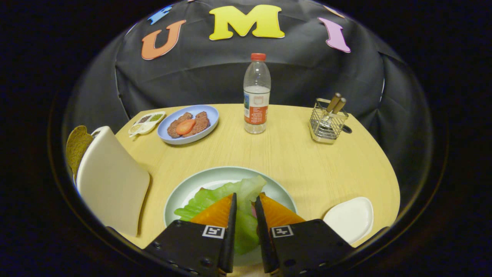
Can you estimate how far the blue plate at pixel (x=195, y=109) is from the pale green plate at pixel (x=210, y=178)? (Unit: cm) Estimated: 32.9 cm.
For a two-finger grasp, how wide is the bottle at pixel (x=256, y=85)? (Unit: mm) About 61 mm across.
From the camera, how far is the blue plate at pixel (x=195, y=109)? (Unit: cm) Roughly 41.7 cm.
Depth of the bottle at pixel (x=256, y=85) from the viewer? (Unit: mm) Estimated at 245 mm.
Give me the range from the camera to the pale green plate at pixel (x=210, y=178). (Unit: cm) That's 20.4 cm.
